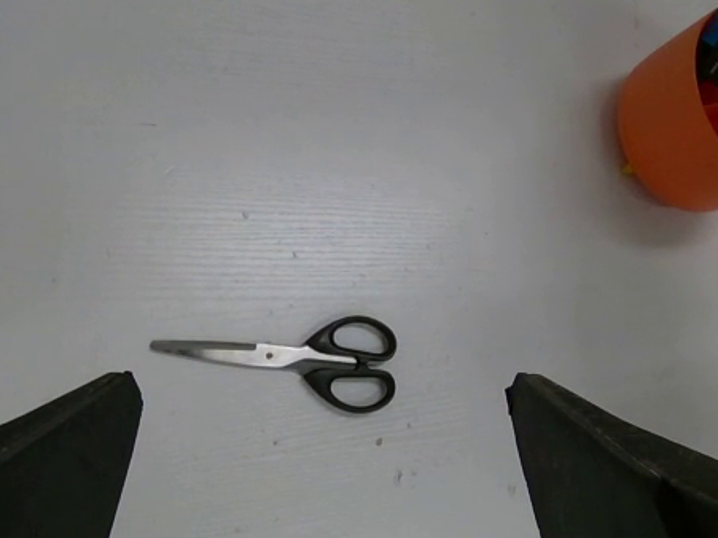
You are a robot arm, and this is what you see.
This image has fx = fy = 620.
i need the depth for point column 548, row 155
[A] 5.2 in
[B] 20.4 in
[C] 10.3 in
B
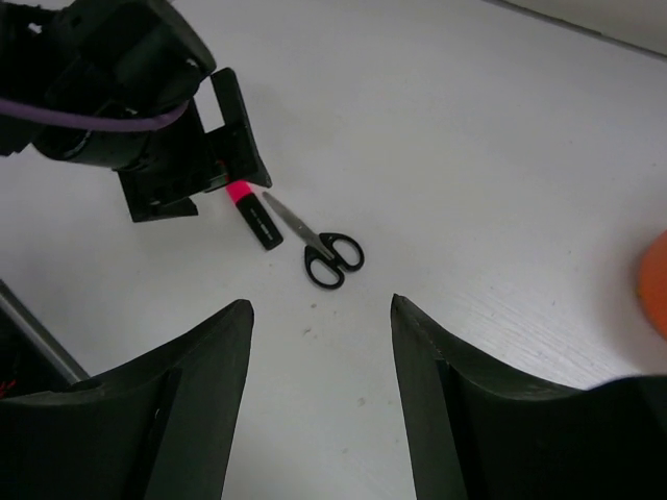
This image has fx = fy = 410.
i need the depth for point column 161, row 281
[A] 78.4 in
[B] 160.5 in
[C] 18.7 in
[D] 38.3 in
C
